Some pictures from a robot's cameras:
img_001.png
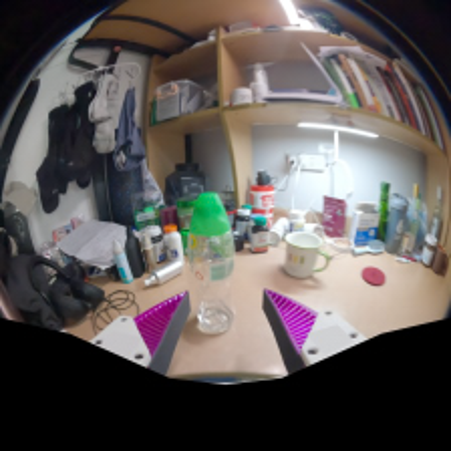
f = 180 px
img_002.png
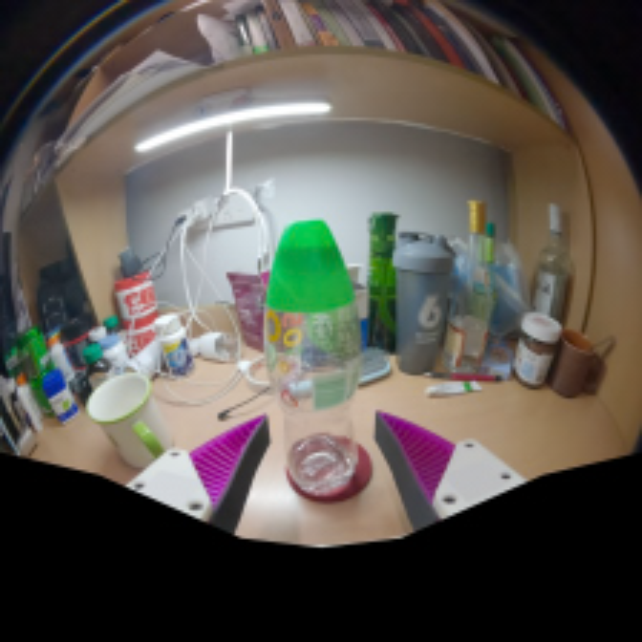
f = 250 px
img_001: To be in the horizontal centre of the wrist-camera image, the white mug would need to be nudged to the left.
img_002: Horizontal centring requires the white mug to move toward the right.
